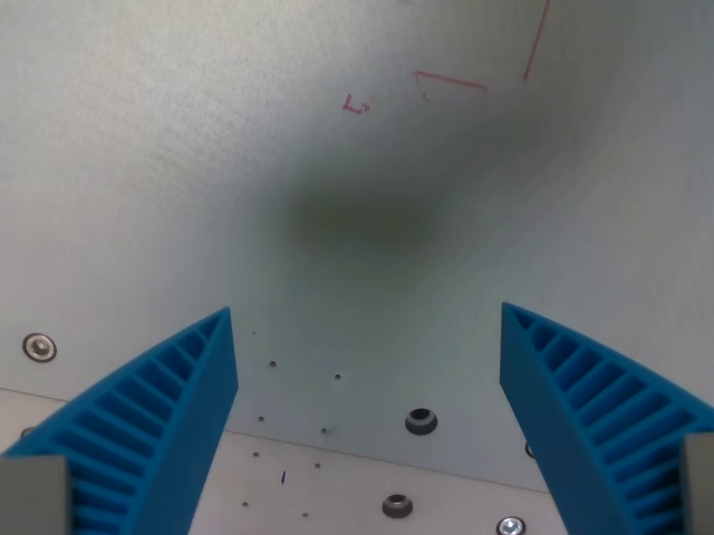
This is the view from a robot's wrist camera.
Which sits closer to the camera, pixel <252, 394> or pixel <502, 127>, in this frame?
pixel <502, 127>

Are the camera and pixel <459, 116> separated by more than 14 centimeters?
Yes.

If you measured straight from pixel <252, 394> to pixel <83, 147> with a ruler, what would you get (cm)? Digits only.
14.7

